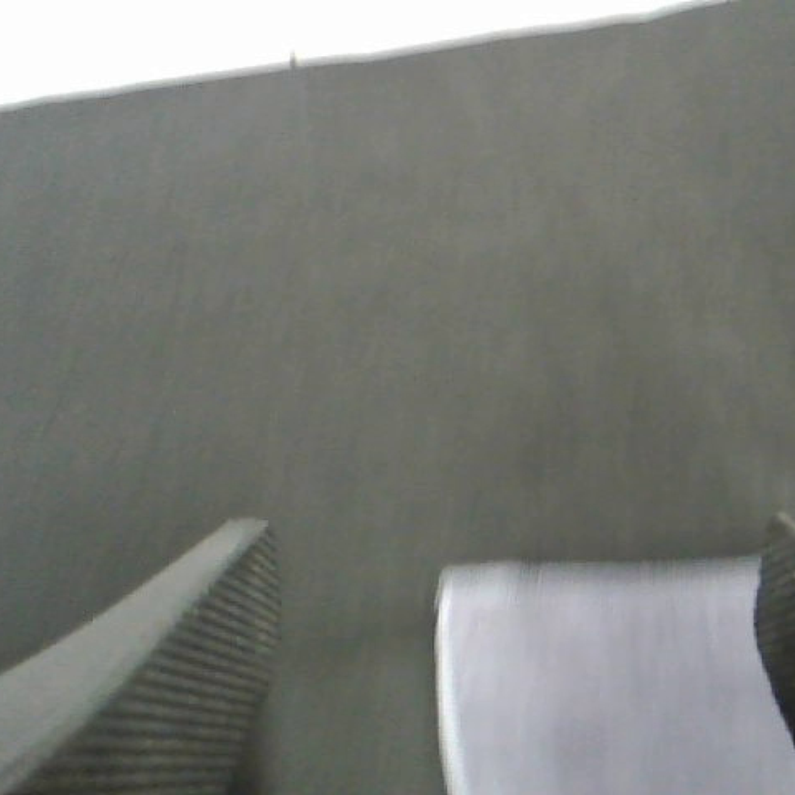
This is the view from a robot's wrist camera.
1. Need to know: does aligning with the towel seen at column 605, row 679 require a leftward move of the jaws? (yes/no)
no
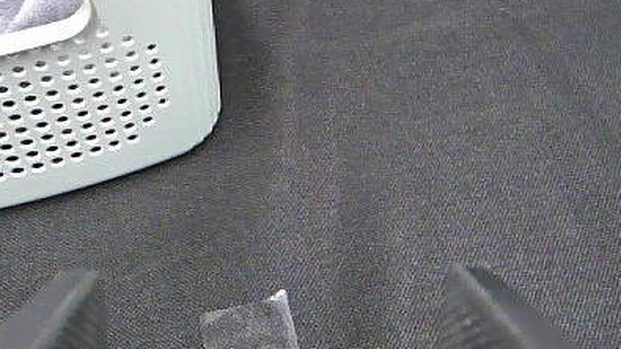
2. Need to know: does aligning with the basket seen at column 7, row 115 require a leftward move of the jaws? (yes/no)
yes
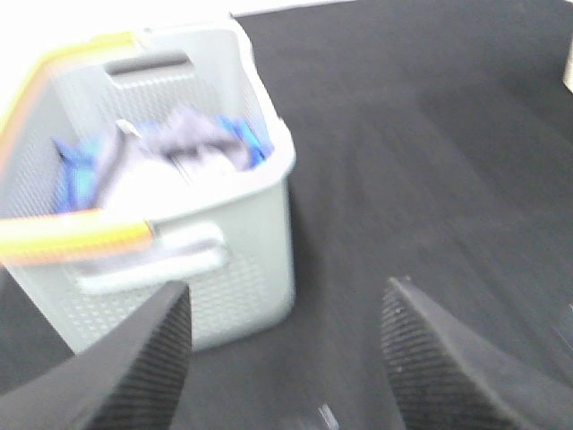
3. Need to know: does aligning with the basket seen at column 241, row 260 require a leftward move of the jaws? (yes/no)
yes
